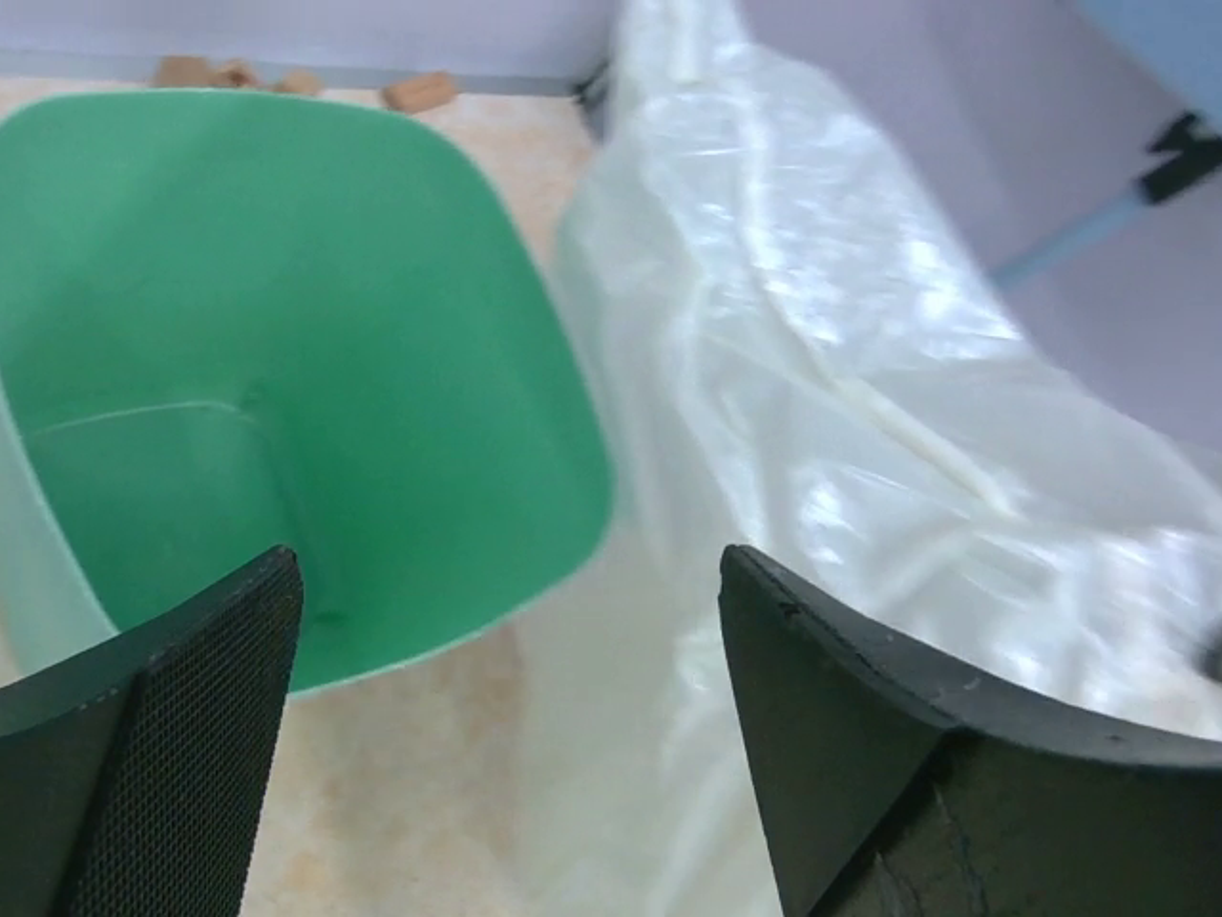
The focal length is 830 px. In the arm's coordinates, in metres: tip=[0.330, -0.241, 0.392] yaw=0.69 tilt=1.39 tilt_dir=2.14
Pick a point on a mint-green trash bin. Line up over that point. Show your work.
Mint-green trash bin: at (273, 363)
Where the gripper would land: (118, 774)
Error right in the image ≈ 0.028 m
Error up in the image ≈ 0.229 m
Image right, in the arm's axes = (cos(yaw), sin(yaw)) = (cos(0.69), sin(0.69)) = (0.771, 0.637)
Image up, in the arm's axes = (-sin(yaw), cos(yaw)) = (-0.637, 0.771)
Move = error right * image right + error up * image up = 0.028 * (0.771, 0.637) + 0.229 * (-0.637, 0.771) = (-0.124, 0.194) m
New position = tip + move = (0.330, -0.241) + (-0.124, 0.194) = (0.206, -0.047) m
Distance to move = sqrt((-0.124)^2 + 0.194^2) = 0.230 m
Lined up already (within 0.02 m)? 0.230 >= 0.02, so no
